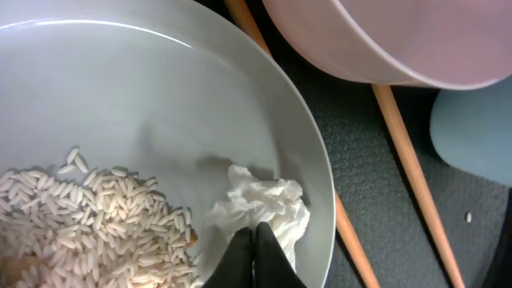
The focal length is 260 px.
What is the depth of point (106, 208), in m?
0.11
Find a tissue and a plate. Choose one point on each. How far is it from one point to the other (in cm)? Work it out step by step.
Tissue: at (264, 203), depth ≈ 11.4 cm
Plate: at (160, 104), depth ≈ 10.9 cm
Gap in the image plane ≈ 6.1 cm
Depth gap = 11.4 − 10.9 = 0.5 cm
Straight-line distance = √(gap in the image plane² + depth gap²) = √(6.1² + 0.5²) = 6.1 cm
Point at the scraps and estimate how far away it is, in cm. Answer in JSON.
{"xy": [88, 220], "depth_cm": 10.4}
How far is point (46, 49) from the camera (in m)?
0.10
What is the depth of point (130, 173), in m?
0.11
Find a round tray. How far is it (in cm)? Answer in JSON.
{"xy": [300, 140], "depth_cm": 11.5}
